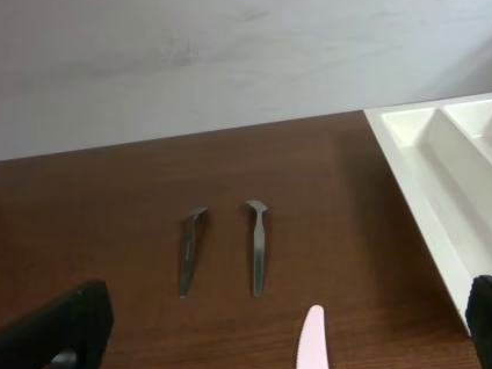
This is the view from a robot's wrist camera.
**The white plastic knife at (312, 347) closer than 15 centimeters to the fingertips? (yes/no)**
No

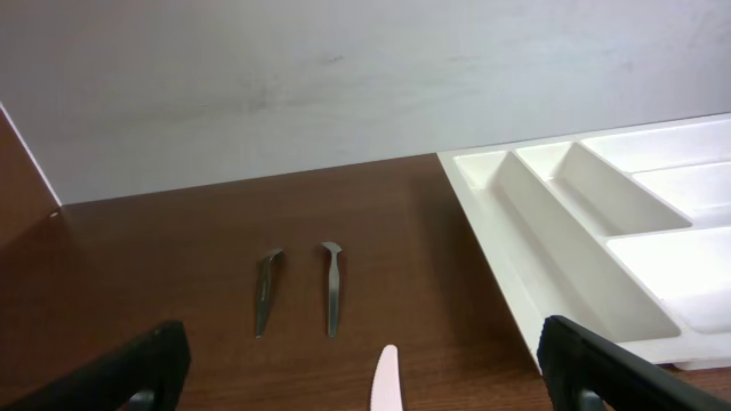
**The white plastic knife at (386, 386) closer than 29 centimeters to the fingertips? (yes/no)**
Yes

